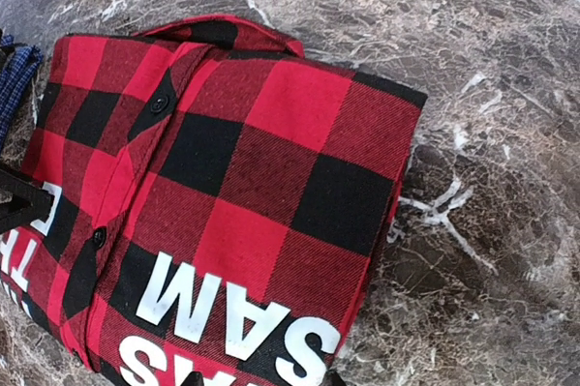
Q1. how far ahead along the gripper direction is the checked cloth at column 222, row 170
In centimetres, please. A rough figure will do.
A1. 10 centimetres

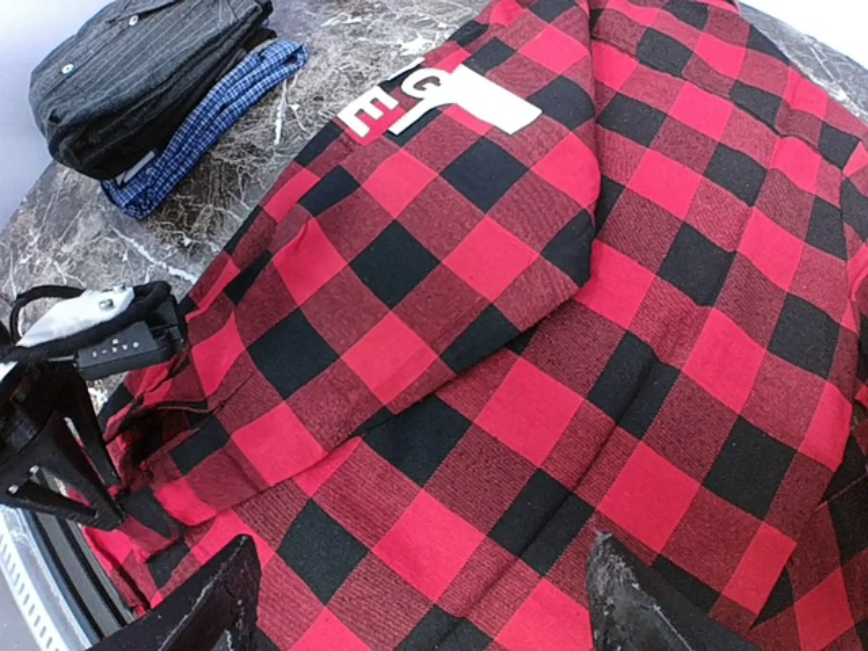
Q2. how far ahead along the gripper direction is the blue checked cloth shirt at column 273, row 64
In centimetres, please. A rough figure will do.
A2. 35 centimetres

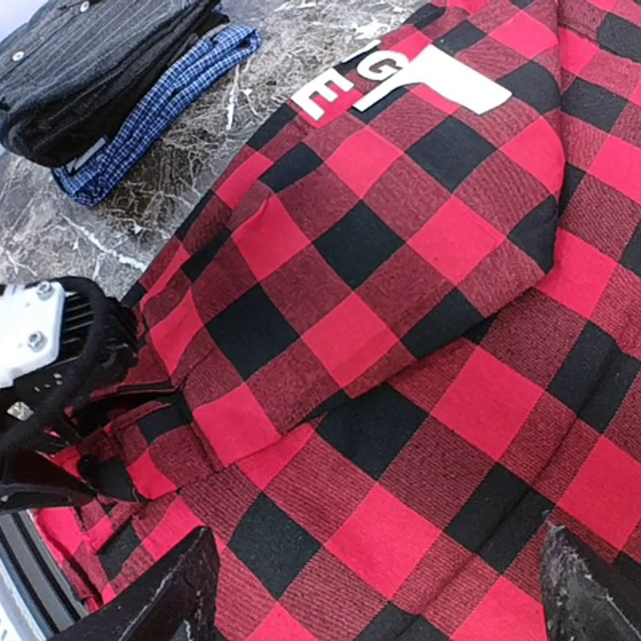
Q3. how far ahead along the gripper direction is the blue checked cloth shirt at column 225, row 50
In centimetres, please. A rough figure will do.
A3. 34 centimetres

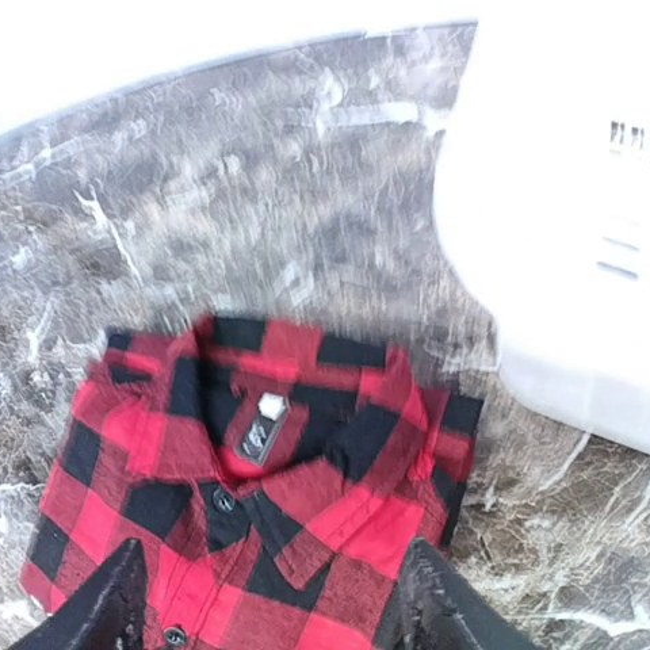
Q4. how far ahead along the gripper direction is the red shirt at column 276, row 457
In centimetres, please. A rough figure will do.
A4. 12 centimetres

